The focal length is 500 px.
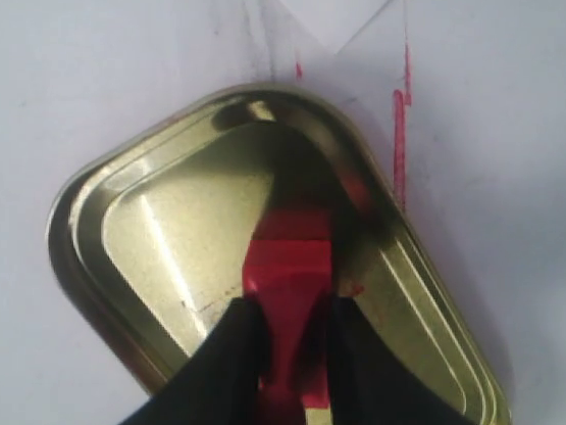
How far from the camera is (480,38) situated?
112mm

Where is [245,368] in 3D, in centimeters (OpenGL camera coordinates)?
(-0.6, -2.6, -8.7)

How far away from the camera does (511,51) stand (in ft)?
0.37

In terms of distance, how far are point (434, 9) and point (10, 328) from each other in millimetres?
140

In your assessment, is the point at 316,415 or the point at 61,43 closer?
the point at 316,415

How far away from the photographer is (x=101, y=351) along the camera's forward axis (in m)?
0.15

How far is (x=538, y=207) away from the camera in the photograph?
126mm

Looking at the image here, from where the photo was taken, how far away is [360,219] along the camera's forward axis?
12.7 cm

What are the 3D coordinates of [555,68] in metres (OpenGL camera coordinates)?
(0.062, 0.032, -0.114)

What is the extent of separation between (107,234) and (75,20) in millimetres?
52

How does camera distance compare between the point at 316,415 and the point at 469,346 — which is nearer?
the point at 316,415

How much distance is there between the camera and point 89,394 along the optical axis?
0.15 meters

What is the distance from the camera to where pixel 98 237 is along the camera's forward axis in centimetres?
13.1

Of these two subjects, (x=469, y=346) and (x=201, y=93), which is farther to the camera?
(x=469, y=346)

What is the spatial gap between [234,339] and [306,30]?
0.07 metres

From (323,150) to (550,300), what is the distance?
0.243 feet

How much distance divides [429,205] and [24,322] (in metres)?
0.12

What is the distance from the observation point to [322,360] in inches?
3.47

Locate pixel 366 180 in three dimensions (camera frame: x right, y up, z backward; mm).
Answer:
(20, 8, -123)

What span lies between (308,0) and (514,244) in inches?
3.13

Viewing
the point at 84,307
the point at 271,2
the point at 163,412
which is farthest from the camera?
the point at 84,307

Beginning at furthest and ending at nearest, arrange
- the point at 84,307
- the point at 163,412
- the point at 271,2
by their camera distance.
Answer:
the point at 84,307 > the point at 271,2 > the point at 163,412

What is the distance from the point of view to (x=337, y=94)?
11.7cm
